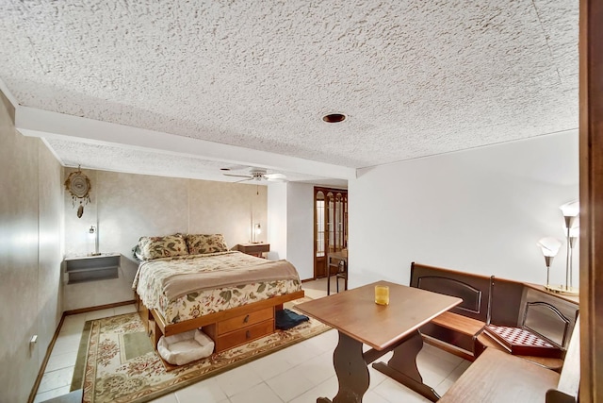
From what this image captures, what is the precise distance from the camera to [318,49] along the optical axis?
1065mm

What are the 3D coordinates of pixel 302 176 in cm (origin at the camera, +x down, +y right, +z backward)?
(-45, 3, -439)

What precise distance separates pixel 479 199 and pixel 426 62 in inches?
83.6

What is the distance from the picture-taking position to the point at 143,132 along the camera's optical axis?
208 cm

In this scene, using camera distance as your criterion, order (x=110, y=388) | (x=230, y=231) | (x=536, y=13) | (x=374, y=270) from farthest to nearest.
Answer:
(x=230, y=231) → (x=374, y=270) → (x=110, y=388) → (x=536, y=13)

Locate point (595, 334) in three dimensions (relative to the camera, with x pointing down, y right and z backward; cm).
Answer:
(22, 48, -40)

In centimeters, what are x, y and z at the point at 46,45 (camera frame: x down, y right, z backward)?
(-66, -108, -104)

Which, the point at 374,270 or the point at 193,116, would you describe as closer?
the point at 193,116

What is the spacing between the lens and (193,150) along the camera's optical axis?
7.65 ft

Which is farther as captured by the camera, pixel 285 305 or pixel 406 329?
pixel 285 305

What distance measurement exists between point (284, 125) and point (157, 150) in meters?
1.14

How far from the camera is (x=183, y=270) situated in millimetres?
3213

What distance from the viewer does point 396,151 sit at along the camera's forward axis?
9.41 ft

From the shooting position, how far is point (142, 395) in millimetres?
2068

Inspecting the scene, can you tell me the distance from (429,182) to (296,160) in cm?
169

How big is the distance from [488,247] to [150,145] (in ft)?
11.3

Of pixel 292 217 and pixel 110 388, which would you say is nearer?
pixel 110 388

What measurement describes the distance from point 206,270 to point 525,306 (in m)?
3.41

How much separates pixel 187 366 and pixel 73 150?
2.69 metres

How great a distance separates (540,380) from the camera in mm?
1486

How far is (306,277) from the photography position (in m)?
5.61

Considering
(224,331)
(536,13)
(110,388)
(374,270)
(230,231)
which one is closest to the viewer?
(536,13)

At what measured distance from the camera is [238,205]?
218 inches
